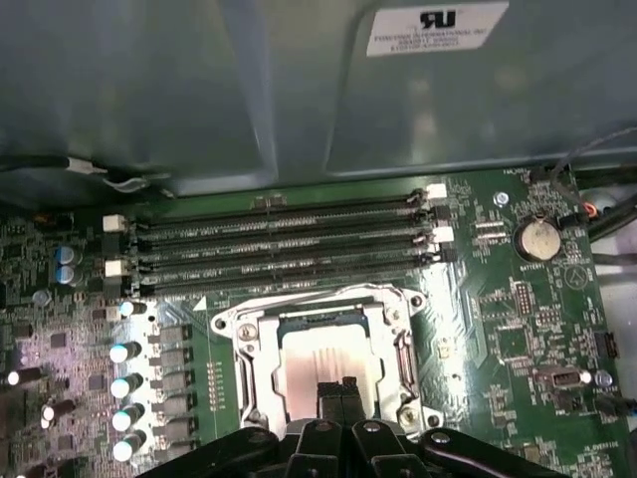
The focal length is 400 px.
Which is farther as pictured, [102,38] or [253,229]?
[253,229]

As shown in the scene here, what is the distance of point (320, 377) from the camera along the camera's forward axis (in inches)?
6.98

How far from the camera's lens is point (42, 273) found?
185 mm

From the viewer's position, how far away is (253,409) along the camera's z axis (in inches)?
7.00

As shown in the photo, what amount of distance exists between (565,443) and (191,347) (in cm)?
18.4

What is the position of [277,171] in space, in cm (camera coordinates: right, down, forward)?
(-1.8, -3.3, 18.2)

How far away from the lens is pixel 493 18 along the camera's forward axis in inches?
3.57

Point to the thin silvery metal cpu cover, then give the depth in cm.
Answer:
[398, 348], 18.3 cm

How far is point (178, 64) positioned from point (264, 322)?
0.12 m

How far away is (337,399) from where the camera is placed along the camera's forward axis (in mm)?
142

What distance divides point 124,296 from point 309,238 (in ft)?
0.28

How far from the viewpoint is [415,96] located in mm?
124

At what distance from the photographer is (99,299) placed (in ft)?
0.60

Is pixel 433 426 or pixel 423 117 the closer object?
pixel 423 117

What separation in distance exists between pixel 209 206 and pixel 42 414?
11.4cm

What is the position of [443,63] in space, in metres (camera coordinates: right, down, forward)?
(0.035, -0.049, 0.107)

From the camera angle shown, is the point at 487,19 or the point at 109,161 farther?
the point at 109,161

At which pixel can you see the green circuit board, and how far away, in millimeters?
[519, 328], 194 millimeters

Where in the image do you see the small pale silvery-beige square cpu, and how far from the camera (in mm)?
(318, 358), 178 mm

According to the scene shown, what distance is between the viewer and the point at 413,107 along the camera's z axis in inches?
5.20
